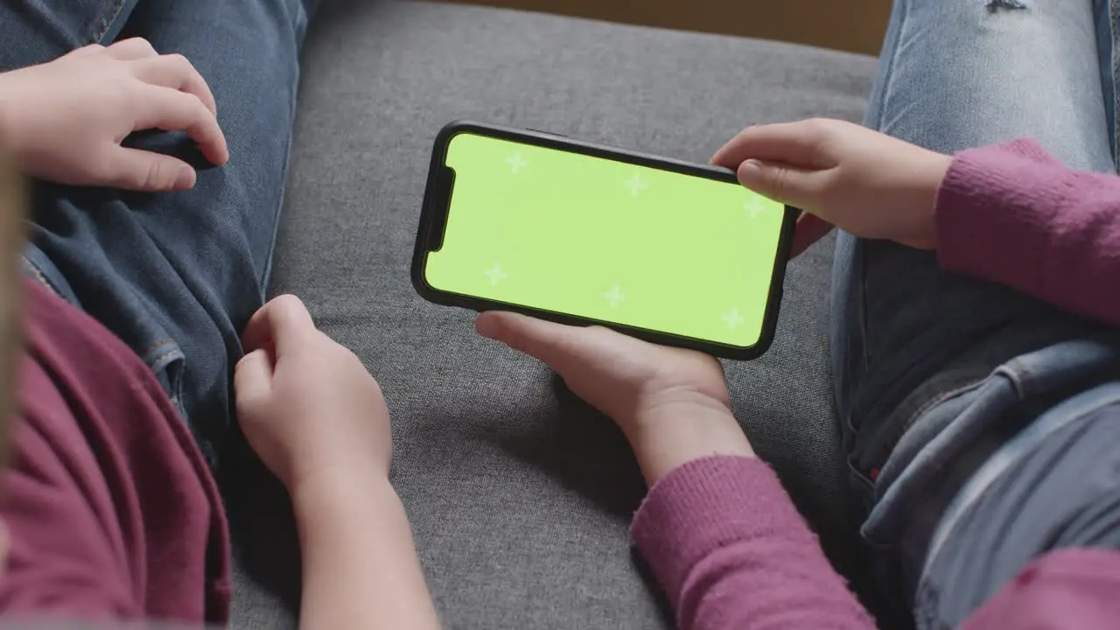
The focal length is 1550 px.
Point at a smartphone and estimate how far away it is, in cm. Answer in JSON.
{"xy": [600, 240], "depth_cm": 62.6}
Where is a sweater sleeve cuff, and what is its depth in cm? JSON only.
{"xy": [711, 514], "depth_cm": 57.2}
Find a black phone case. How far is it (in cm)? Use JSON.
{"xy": [556, 142], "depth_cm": 61.9}
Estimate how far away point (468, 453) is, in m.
0.617
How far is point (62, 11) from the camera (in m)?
0.622
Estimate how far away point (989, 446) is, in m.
0.561
